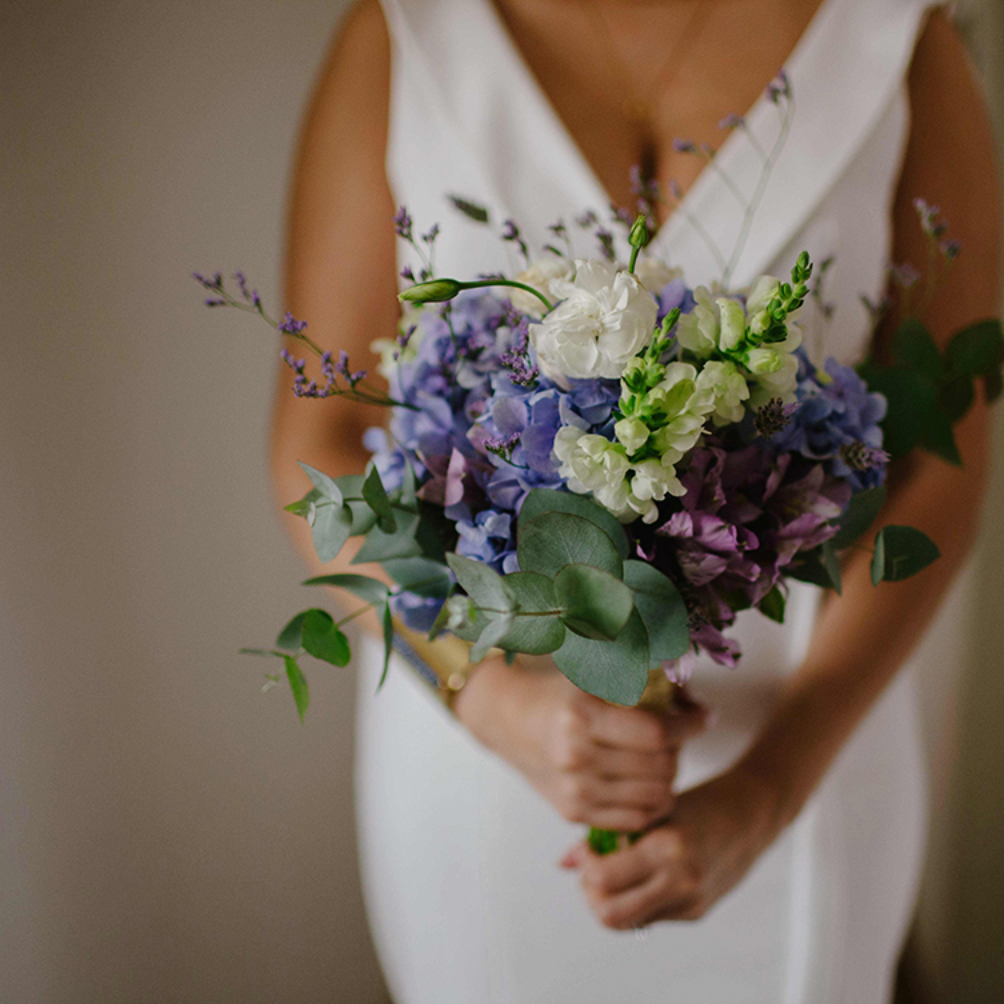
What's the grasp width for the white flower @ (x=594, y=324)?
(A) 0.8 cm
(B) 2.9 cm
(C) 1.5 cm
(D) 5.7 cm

D

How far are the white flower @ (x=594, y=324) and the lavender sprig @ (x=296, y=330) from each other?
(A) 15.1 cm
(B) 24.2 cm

A

